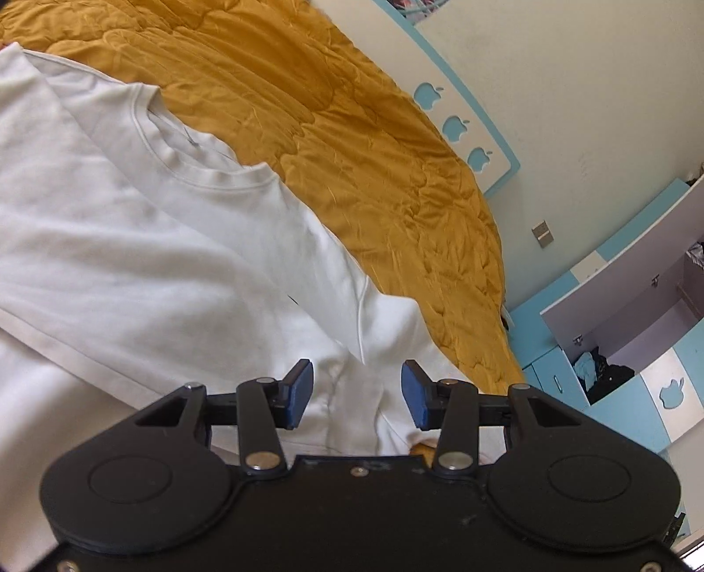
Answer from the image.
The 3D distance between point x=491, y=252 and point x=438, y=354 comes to 72 centimeters.
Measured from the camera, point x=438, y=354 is 41 centimeters away.
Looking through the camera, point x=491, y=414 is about 9 centimeters away.
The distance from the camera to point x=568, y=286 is 158 centimeters.
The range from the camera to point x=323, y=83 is 66 centimeters.
